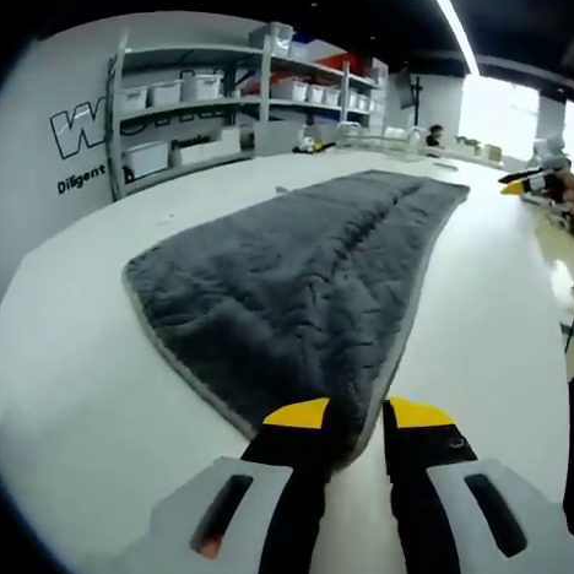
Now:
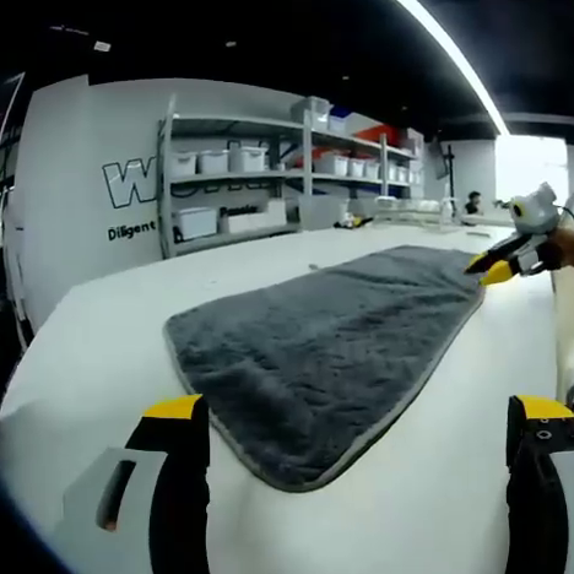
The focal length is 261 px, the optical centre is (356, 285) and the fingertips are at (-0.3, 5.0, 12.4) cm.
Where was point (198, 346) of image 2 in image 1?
[166, 291]
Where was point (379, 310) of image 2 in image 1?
[355, 233]
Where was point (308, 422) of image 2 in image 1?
[319, 373]
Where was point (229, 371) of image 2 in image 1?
[210, 319]
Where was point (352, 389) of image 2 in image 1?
[346, 322]
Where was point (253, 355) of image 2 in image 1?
[233, 294]
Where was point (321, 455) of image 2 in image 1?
[348, 414]
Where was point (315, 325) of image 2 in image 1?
[296, 252]
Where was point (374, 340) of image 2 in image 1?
[352, 265]
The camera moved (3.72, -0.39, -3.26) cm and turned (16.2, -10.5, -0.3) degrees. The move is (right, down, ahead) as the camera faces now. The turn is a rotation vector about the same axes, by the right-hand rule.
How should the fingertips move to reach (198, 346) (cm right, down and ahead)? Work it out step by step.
Same point in image 1: (166, 291)
Lens distortion: too large to triangulate
Depth by eye ≈ 24.8 cm
Right of the camera ≈ -17.7 cm
Down from the camera ≈ 6.8 cm
From the fingertips = (right, down, depth) − fingertips = (-17.7, 6.8, 24.8) − (-0.3, 5.0, 12.4) = (-17.4, 1.8, 12.4) cm
Between the fingers? no
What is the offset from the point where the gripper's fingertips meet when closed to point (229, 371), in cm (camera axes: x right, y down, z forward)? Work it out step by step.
Same point in image 1: (210, 319)
Lens distortion: large, but it mostly cancels out here
With the camera's turn undone = (210, 319) rotated by (-16.2, 10.5, 0.3) degrees = (259, 392)
Disparity in x = 259 − 229 = 30 px
Pixels from centre = 259 − 356 = -97 px
Depth = (focal length × move right − pixels from centre × move ahead) / disparity = (261 × 3.72 − (-97) × (-3.26)) / 30 = (970.92 − 316.22) / 30 = 654.7 / 30 = 21.8 cm
Right of the camera ≈ -12.0 cm
Down from the camera ≈ 8.1 cm
From the fingertips = (right, down, depth) − fingertips = (-12.0, 8.1, 21.8) − (-0.3, 5.0, 12.4) = (-11.7, 3.1, 9.4) cm
Between the fingers? no
